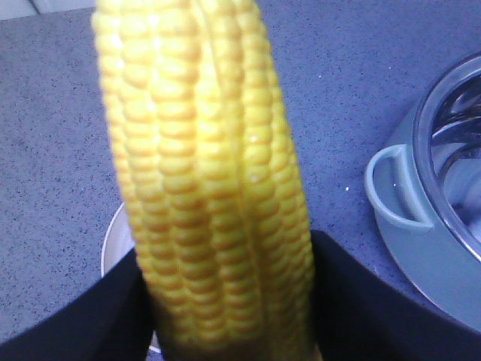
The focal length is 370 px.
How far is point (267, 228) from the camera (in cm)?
8.6
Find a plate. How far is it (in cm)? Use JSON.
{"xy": [113, 241], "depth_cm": 39.8}
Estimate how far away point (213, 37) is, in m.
0.07
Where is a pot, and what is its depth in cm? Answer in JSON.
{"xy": [440, 234], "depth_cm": 28.5}
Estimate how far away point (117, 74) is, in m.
0.08
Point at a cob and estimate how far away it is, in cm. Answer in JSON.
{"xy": [210, 174], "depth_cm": 7.9}
